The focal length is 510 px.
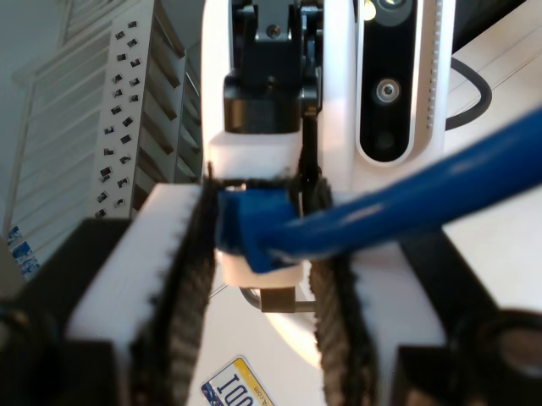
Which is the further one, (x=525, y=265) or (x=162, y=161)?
(x=162, y=161)

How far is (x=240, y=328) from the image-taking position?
5.471 feet

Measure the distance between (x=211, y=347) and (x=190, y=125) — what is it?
337.3 cm

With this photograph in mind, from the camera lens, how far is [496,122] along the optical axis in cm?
167.1

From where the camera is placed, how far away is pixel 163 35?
397.2cm

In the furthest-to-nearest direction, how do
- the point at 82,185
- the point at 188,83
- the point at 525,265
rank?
the point at 188,83 → the point at 82,185 → the point at 525,265

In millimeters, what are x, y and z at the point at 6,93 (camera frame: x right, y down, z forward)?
(-1951, -778, 3743)

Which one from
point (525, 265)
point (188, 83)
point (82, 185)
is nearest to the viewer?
point (525, 265)

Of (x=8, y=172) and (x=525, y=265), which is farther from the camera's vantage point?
(x=8, y=172)

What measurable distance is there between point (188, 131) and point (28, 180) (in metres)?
1.54

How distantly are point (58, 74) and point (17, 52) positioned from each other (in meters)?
0.30

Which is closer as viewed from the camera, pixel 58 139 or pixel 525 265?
pixel 525 265

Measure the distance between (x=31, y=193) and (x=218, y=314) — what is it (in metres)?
2.44

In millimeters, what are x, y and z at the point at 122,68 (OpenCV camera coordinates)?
(-1083, -927, 3633)

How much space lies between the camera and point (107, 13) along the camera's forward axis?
3776mm

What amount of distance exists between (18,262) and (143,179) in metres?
1.00

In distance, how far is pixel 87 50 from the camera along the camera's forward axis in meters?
3.76

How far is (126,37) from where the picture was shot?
367.5cm

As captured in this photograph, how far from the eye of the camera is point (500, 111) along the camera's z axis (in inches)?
66.23

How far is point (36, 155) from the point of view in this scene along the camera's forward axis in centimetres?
363.2

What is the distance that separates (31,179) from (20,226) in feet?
1.09

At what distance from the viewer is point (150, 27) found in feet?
12.06

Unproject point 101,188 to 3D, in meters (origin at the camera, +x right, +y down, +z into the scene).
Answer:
(-1.189, -0.088, 3.501)
